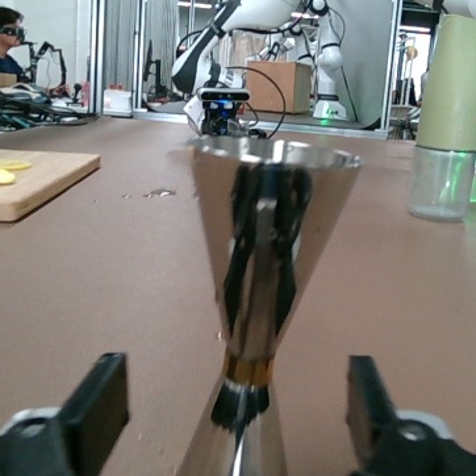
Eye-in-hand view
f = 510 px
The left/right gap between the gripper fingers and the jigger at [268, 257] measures 10 millimetres to the right.
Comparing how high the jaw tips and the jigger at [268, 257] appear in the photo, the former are lower.
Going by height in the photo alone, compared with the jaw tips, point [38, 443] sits lower.
